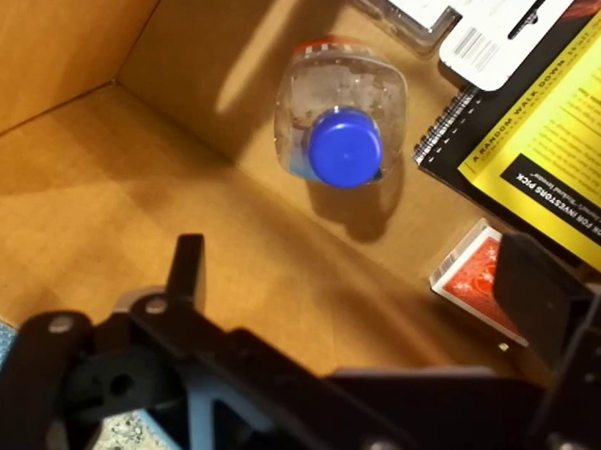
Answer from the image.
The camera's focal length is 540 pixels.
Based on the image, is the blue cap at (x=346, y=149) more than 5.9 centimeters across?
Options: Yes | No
No

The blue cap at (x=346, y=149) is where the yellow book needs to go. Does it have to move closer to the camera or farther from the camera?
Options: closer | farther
closer

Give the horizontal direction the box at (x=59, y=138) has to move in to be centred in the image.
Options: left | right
right

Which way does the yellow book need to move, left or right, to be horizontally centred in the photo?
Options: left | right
left

